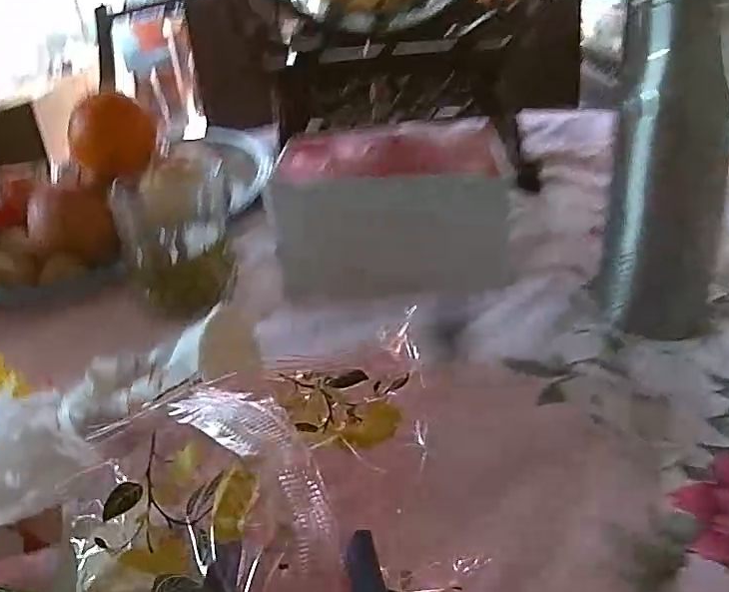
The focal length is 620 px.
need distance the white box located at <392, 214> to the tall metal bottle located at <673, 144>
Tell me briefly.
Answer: Looks like 165mm.
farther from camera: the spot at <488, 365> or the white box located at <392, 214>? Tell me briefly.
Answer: the white box located at <392, 214>
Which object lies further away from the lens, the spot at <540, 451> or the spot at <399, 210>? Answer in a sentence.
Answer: The spot at <399, 210> is further away.
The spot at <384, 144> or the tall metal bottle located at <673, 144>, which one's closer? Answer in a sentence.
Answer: It looks like the tall metal bottle located at <673, 144> is nearer.
